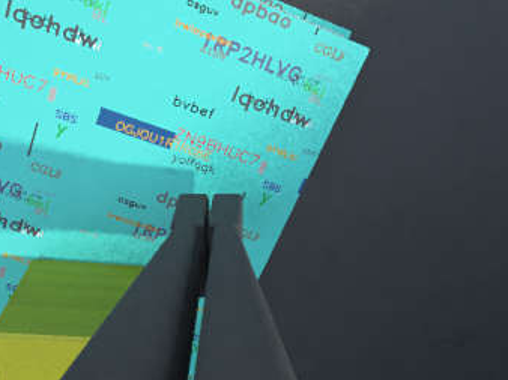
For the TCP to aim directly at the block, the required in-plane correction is 0.036 m left and 0.016 m down.
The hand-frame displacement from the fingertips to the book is 0.048 m left, 0.023 m up and 0.008 m forward.
